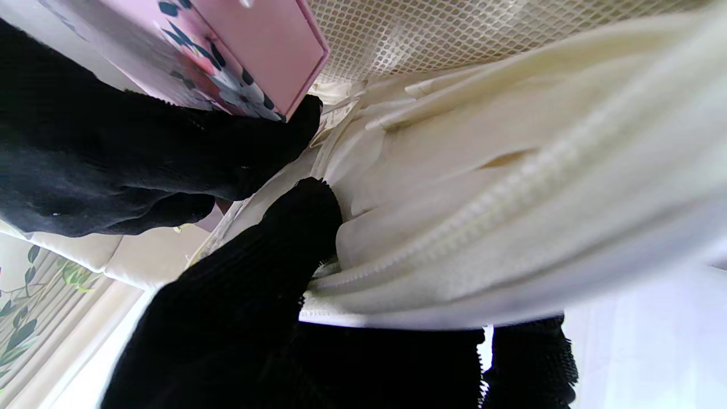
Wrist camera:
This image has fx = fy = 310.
### Tell me if point [33, 388] is farther away than point [665, 121].
yes

### how far apart point [480, 292] and point [581, 137]
Answer in centimetres. Leave out the unit.
4.5

### Which is farther from the spot the photo was taken from, point [44, 293] or point [661, 216]?
point [44, 293]

### Depth of point [480, 292] from the viewer? Answer in centimetres. Leave out the unit.
8.0

